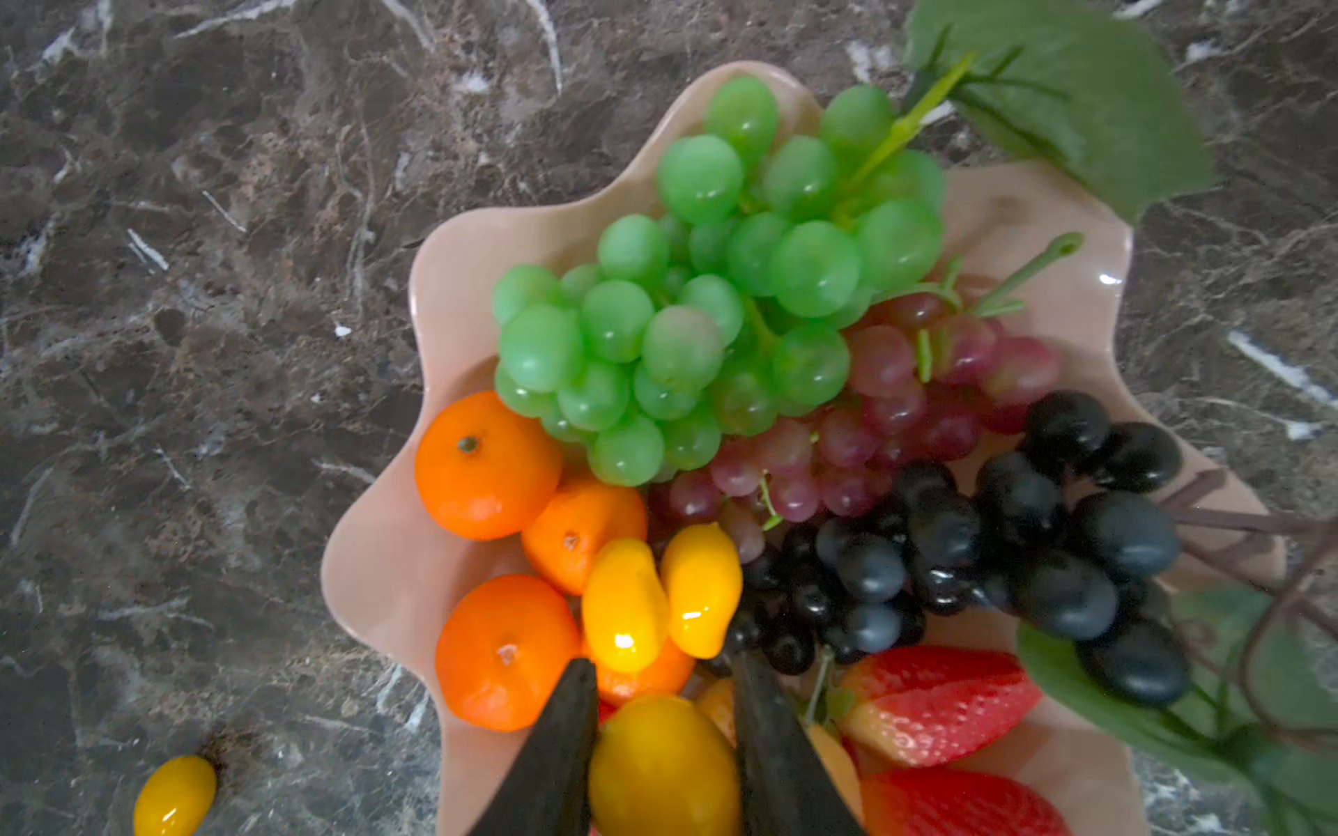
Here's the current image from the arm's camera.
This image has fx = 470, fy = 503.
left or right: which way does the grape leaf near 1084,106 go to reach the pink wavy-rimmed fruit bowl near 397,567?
Left.
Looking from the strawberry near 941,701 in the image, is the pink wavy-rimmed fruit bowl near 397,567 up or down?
Up.
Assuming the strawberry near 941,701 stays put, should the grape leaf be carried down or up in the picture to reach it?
Down.
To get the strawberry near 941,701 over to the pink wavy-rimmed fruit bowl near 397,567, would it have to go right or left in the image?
Left.
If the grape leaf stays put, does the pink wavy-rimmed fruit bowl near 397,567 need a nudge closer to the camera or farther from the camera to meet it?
Closer.
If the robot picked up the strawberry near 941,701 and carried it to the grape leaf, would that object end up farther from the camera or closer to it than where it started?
Closer.
